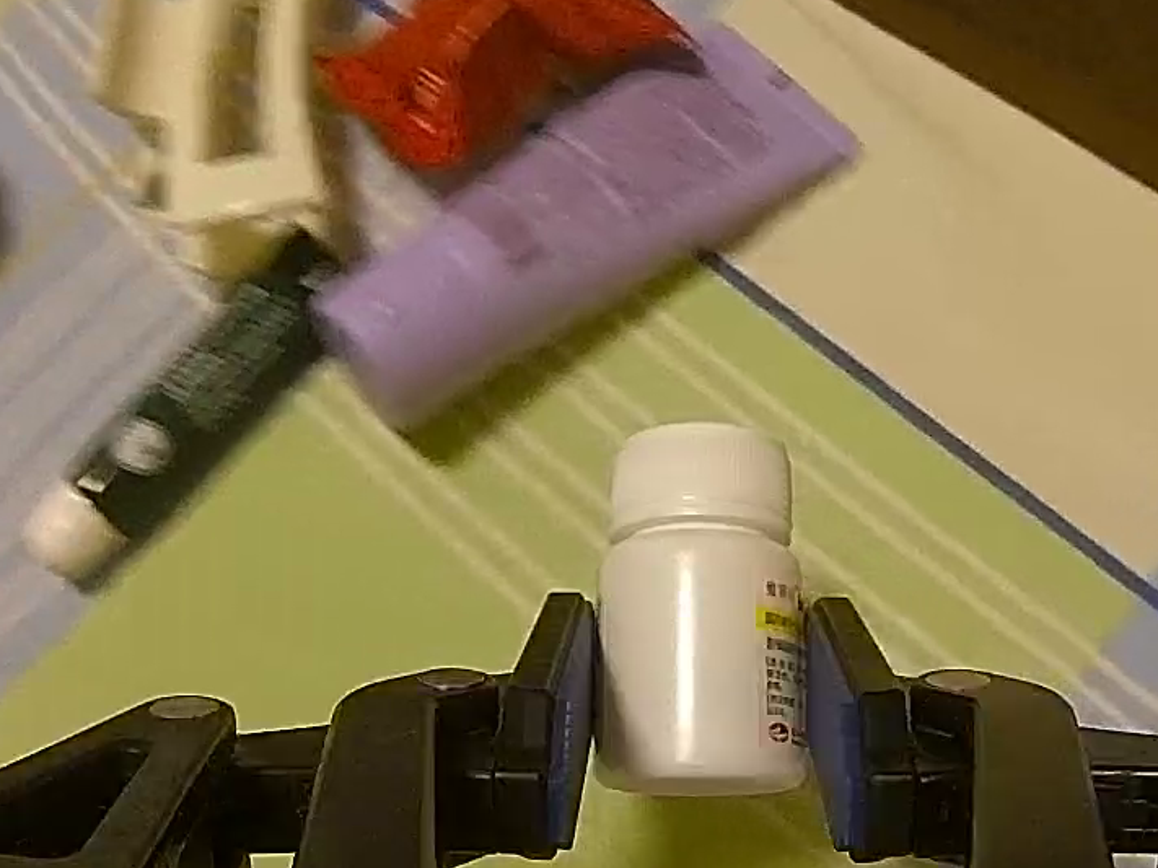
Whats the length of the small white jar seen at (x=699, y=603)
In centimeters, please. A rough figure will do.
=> 4 cm
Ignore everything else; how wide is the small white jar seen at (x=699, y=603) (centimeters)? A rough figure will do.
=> 2 cm
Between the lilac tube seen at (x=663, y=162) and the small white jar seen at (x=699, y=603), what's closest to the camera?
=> the small white jar
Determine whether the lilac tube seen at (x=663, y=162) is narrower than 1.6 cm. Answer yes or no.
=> no
